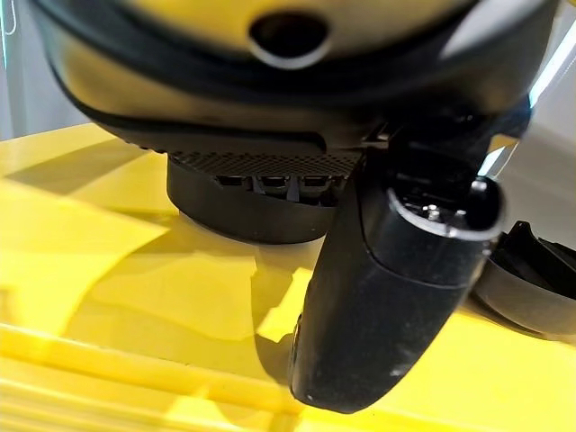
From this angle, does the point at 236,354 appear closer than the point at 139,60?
No

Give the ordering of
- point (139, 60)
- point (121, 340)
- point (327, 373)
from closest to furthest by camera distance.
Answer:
point (139, 60) < point (327, 373) < point (121, 340)

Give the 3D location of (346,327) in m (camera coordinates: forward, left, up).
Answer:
(0.070, -0.011, -0.026)

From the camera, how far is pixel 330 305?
71mm

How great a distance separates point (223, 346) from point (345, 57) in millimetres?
107

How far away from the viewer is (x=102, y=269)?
126 mm

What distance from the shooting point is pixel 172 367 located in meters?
0.10

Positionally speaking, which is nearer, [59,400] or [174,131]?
[174,131]

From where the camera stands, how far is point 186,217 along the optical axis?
0.17 meters

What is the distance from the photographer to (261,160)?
2.99 inches

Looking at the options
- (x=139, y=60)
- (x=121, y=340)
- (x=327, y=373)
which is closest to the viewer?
(x=139, y=60)

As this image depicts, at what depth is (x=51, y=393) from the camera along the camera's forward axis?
0.09m

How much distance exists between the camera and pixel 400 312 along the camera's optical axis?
6.5 cm

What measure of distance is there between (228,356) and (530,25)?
0.405ft

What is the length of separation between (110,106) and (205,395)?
0.10 metres

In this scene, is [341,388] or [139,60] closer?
[139,60]

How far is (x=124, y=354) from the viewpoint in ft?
0.34

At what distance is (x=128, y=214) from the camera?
0.522ft

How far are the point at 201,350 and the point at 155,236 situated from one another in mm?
74

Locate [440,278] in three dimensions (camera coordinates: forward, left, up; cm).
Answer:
(5.9, -3.0, -1.1)

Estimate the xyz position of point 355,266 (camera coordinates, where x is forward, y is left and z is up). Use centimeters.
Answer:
(6.3, -1.2, -0.9)
